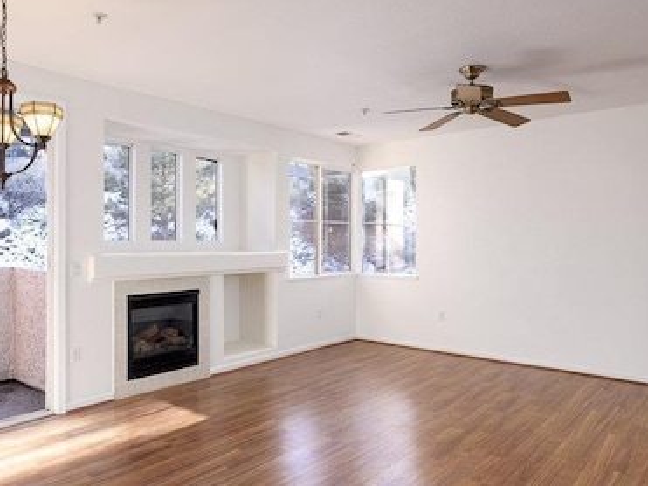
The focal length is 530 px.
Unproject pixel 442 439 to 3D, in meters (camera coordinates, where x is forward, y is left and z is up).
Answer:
(3.83, -0.79, -1.36)

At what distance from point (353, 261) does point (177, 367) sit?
10.7 feet

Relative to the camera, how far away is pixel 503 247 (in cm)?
642

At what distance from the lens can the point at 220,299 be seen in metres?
5.69

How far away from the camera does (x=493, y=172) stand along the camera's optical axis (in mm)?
6486

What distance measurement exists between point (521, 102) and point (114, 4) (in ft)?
9.04

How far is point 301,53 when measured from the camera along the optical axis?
12.5 ft

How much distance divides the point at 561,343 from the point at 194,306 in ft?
12.8

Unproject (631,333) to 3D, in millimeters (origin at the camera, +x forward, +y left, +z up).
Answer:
(5708, -2965, -886)

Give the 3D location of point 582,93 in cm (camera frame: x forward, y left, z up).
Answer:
(513, -226, 133)

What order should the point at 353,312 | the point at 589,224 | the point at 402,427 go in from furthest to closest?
the point at 353,312 > the point at 589,224 > the point at 402,427

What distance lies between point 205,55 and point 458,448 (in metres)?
3.21

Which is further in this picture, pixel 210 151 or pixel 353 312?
pixel 353 312

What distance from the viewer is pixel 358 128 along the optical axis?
636 cm

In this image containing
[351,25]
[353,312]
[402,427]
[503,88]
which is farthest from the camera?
[353,312]

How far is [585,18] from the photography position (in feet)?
11.1

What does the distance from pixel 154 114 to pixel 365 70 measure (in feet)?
6.45

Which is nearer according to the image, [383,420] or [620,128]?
[383,420]

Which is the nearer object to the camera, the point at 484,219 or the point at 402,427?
the point at 402,427

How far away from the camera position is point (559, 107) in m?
5.59

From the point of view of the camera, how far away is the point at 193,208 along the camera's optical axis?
230 inches

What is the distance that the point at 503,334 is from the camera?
253 inches

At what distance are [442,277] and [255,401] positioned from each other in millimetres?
3208
